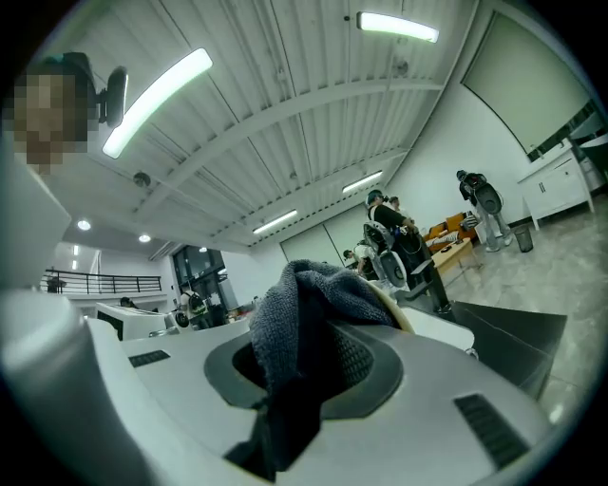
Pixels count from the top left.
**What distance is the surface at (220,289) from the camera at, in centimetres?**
about 487.0cm

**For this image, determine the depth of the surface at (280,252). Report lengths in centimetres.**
about 479.1cm

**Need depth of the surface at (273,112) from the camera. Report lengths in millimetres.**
about 1268mm

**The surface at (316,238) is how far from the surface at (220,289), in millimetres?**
about 4070mm

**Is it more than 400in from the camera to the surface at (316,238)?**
no

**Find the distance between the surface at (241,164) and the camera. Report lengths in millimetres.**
about 1894mm

